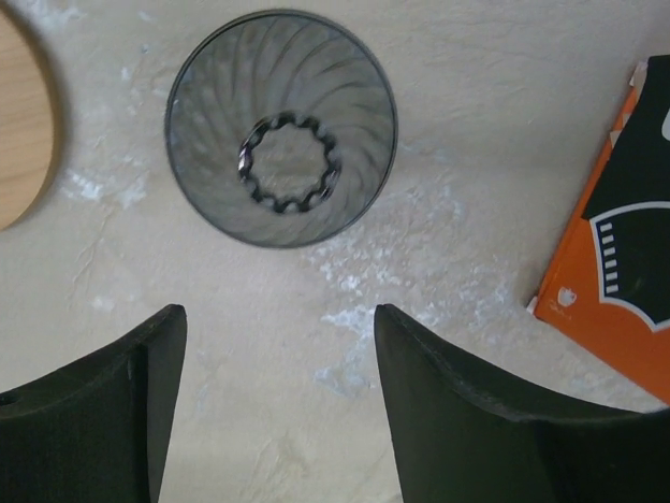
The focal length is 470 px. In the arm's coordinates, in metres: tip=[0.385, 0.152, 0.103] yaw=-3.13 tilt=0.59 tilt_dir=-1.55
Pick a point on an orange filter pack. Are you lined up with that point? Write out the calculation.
Orange filter pack: at (669, 274)
Where the gripper would land: (282, 239)
Error right in the image ≈ 0.156 m
Error up in the image ≈ 0.000 m
Image right, in the arm's axes = (cos(yaw), sin(yaw)) = (cos(-3.13), sin(-3.13)) = (-1.000, -0.012)
Image up, in the arm's axes = (-sin(yaw), cos(yaw)) = (0.012, -1.000)
Move = error right × image right + error up × image up = 0.156 × (-1.000, -0.012) + 0.000 × (0.012, -1.000) = (-0.156, -0.002) m
Goal = tip + move = (0.385, 0.152) + (-0.156, -0.002) = (0.229, 0.150) m
Distance to move = √((-0.156)² + (-0.002)²) = 0.156 m
Lined up (within 0.02 m)? 0.156 ≥ 0.02, so no
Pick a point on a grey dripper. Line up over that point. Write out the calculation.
Grey dripper: at (282, 128)
Where the gripper would land: (282, 239)
Error right in the image ≈ 0.001 m
Error up in the image ≈ 0.056 m
Image right, in the arm's axes = (cos(yaw), sin(yaw)) = (cos(-3.13), sin(-3.13)) = (-1.000, -0.012)
Image up, in the arm's axes = (-sin(yaw), cos(yaw)) = (0.012, -1.000)
Move = error right × image right + error up × image up = 0.001 × (-1.000, -0.012) + 0.056 × (0.012, -1.000) = (0.000, -0.056) m
Goal = tip + move = (0.385, 0.152) + (0.000, -0.056) = (0.385, 0.096) m
Distance to move = √(0.000² + (-0.056)²) = 0.056 m
Lined up to begin with (within 0.02 m)? 0.056 ≥ 0.02, so no
